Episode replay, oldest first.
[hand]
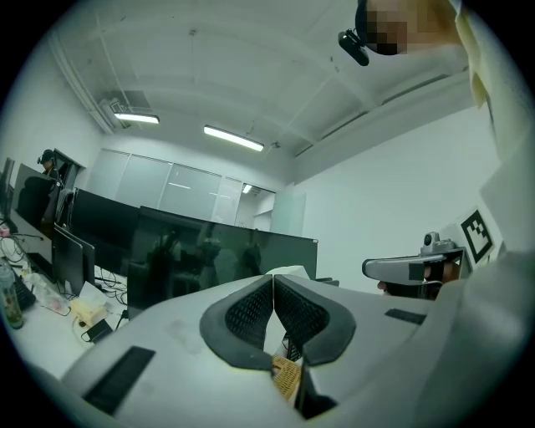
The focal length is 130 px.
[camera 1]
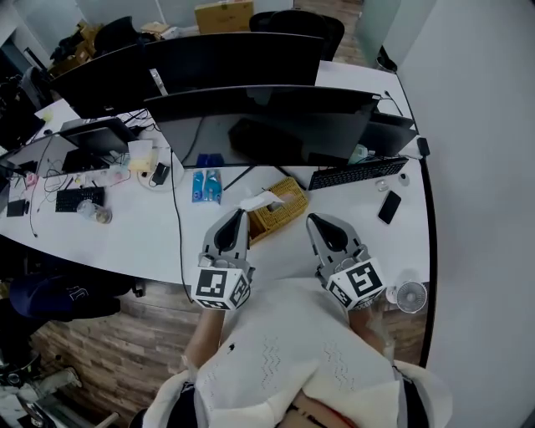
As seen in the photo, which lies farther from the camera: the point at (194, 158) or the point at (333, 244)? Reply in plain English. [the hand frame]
The point at (194, 158) is farther.
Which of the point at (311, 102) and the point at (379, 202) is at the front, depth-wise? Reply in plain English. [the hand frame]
The point at (379, 202) is in front.
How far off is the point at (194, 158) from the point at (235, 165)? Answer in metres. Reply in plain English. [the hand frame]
approx 0.92 meters
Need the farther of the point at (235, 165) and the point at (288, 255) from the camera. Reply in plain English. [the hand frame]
Looks like the point at (235, 165).
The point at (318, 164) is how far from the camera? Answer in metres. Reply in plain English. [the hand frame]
2.47 meters from the camera.
